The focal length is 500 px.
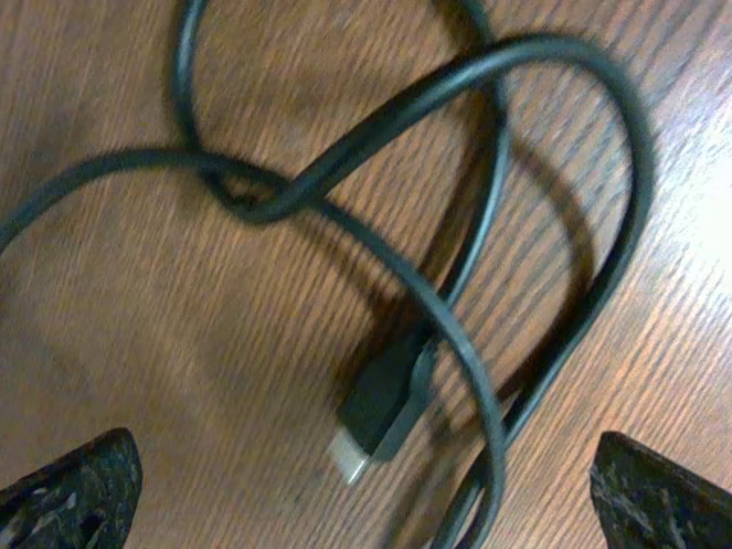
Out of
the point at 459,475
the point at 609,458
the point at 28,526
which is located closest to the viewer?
the point at 28,526

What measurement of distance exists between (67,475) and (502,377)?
4.29 inches

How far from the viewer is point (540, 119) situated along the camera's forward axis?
0.130m

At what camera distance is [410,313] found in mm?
142

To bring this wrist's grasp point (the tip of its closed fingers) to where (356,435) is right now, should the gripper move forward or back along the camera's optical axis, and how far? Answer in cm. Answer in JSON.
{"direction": "forward", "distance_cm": 4.2}

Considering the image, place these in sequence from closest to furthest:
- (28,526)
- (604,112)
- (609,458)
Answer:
(28,526) < (609,458) < (604,112)

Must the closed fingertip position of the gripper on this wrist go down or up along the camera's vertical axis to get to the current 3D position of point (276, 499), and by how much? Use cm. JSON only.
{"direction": "down", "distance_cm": 3.6}

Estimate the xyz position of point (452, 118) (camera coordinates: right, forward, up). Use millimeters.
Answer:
(23, 132, 42)

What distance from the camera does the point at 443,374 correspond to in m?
0.144

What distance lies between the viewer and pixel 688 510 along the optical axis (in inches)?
2.65

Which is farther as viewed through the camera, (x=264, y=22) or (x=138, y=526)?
(x=138, y=526)

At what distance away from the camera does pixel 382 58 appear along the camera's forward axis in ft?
0.429

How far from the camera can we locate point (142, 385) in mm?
153

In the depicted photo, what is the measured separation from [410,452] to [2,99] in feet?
0.518

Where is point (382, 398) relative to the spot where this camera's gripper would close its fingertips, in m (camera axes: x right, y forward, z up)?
(0.004, 0.039, 0.001)

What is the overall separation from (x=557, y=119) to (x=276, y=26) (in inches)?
3.09

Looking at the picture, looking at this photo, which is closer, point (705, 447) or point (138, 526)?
point (705, 447)

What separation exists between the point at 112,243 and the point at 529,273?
0.121 metres

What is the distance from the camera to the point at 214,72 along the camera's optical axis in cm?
13.5

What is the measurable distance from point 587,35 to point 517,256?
5.9 centimetres

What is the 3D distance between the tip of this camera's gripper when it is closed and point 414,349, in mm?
43

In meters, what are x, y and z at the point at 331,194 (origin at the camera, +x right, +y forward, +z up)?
(-0.009, 0.138, 0.022)

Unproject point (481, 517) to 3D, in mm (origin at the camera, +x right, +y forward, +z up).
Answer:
(32, 139, -68)

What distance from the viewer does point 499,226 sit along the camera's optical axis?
13.6cm

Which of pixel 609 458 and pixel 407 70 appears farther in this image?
pixel 407 70

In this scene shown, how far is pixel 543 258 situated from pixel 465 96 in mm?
49

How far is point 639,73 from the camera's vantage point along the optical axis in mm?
126
